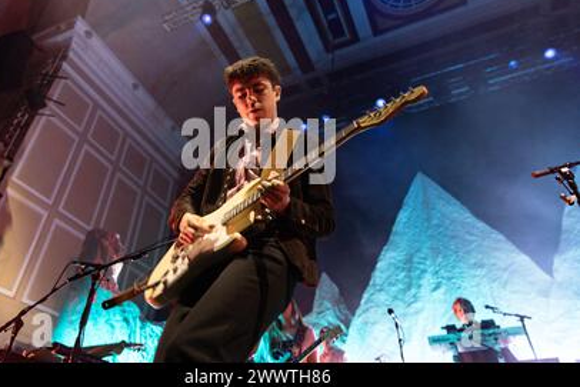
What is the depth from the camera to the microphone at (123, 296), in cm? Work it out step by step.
Edges: (102, 307), (145, 286)
True size across the line of sight: about 21.4 cm
Size in pixels = sqrt((145 - 102)^2 + (307 - 286)^2) = 48 px
Focal length: about 420 px
Depth = focal length * true size / size in pixels = 420 * 21.4 / 48 = 187.2 cm
